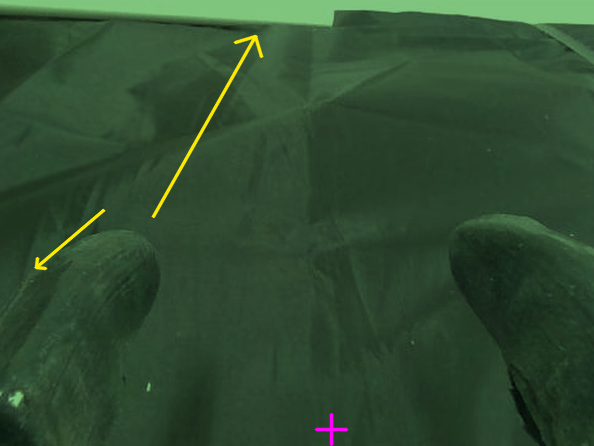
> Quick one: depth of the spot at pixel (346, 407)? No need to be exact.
19 centimeters
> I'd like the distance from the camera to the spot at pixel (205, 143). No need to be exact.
33 centimeters
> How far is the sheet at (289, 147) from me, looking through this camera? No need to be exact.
34 centimeters
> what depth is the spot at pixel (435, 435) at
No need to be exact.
18 centimeters
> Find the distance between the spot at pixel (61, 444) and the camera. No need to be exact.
6 centimeters
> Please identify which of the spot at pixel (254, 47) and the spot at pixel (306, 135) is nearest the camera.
the spot at pixel (306, 135)
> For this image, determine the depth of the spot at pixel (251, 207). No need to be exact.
28 centimeters
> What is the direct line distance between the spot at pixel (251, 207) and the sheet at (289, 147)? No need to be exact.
7 centimeters
